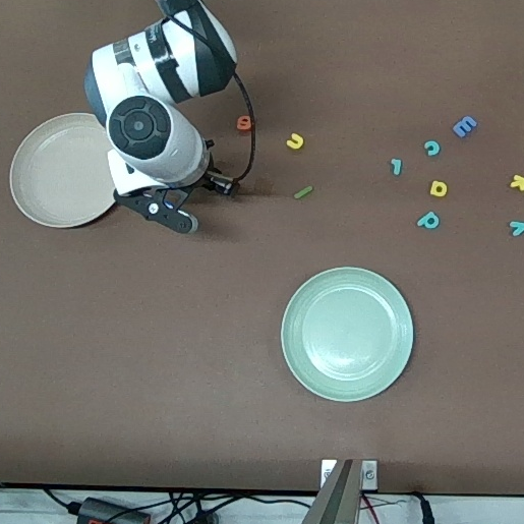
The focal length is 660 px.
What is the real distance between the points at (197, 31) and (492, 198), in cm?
56.2
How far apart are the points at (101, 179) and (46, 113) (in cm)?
16.9
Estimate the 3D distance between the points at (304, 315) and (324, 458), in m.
0.208
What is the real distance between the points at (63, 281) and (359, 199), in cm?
49.1
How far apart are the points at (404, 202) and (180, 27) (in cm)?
48.0
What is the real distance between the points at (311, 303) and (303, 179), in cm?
20.8
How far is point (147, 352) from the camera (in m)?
1.020
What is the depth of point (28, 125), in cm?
114.1
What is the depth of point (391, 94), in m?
1.165
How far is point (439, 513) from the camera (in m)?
0.952
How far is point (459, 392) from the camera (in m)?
1.003
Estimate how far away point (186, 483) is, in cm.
96.2
